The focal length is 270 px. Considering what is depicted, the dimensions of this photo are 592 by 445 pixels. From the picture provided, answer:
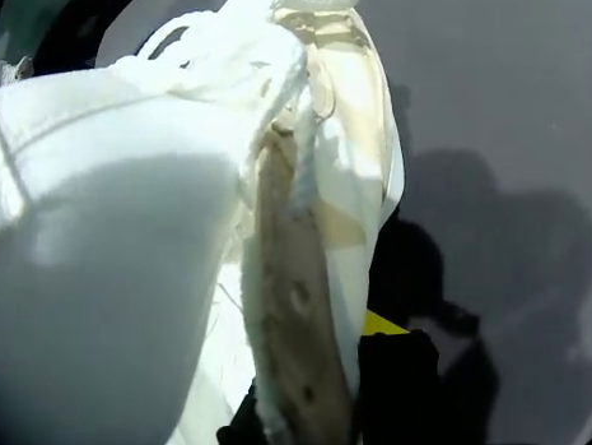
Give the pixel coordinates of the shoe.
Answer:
(125, 248)

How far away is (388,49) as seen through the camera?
0.616ft

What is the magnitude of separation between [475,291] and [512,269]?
3.2 cm

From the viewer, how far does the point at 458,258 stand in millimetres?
159

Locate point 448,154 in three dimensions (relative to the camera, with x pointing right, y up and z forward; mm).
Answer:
(108, 48, 165)

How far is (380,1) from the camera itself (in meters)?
0.193

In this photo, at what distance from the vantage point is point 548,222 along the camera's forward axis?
0.429ft

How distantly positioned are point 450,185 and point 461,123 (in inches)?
1.99

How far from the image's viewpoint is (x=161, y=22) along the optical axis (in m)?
0.350

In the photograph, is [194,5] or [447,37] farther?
[194,5]

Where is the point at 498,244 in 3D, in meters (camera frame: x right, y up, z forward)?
(0.138, -0.017, 0.147)

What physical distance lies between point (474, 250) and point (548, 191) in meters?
0.077

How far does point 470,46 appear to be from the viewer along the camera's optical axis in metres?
0.158

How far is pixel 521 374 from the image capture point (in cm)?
12.7

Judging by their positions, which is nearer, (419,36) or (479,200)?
(479,200)

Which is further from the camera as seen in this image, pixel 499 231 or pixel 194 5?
pixel 194 5

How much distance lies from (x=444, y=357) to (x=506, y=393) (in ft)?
0.228

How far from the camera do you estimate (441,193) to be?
0.166 meters
